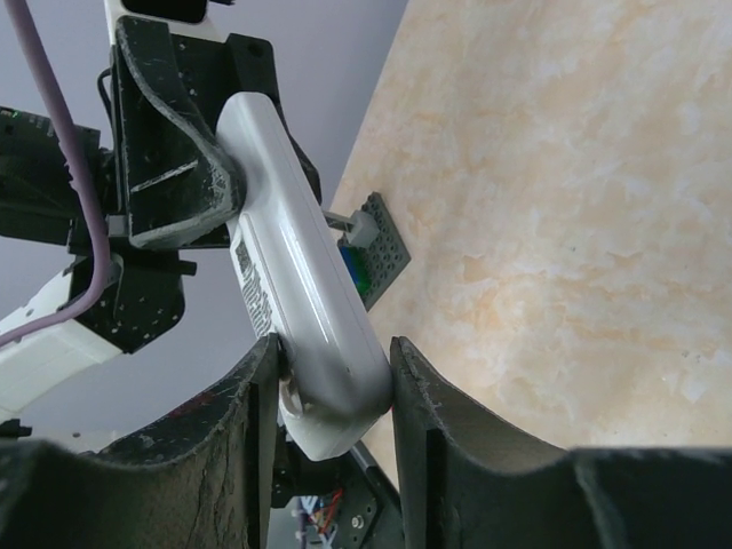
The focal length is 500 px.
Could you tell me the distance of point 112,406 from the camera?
2.508 ft

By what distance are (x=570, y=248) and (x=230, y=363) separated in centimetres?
61.3

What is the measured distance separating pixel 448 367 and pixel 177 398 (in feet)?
1.727

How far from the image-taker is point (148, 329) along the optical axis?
1.084ft

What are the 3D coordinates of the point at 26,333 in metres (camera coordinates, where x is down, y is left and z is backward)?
(0.039, 0.224, -0.316)

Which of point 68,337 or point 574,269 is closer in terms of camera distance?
point 68,337

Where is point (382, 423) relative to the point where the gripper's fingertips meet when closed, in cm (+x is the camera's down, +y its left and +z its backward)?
(14.7, -2.7, -41.1)

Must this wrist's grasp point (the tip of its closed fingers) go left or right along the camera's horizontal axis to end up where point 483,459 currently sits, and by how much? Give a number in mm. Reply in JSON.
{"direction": "right", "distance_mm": 23}

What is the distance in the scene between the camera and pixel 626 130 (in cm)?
39.1

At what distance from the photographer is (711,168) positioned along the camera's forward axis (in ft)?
1.100

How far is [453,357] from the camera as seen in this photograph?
49.1 centimetres

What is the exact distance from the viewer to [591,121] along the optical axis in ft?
1.369

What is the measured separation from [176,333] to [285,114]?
0.378 metres

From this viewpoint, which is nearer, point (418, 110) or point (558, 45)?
point (558, 45)

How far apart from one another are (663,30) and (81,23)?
60.5 centimetres

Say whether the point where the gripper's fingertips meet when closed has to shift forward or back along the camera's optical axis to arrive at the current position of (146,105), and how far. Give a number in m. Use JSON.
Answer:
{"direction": "forward", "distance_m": 0.063}

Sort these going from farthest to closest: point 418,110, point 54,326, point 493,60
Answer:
point 418,110, point 493,60, point 54,326

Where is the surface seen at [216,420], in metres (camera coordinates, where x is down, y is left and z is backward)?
(0.025, 0.025, -0.083)

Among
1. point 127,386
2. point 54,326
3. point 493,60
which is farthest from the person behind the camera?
point 127,386

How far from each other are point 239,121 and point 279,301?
72 millimetres

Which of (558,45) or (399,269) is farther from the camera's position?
(399,269)

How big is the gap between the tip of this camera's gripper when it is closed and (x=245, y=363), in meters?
0.038

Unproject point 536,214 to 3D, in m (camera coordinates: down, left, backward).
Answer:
(-0.053, -0.152, -0.444)

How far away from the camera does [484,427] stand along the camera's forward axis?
0.082m

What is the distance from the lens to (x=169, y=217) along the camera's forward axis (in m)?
0.202

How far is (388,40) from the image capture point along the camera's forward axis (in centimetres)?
75.9

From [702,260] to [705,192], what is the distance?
4.6 cm
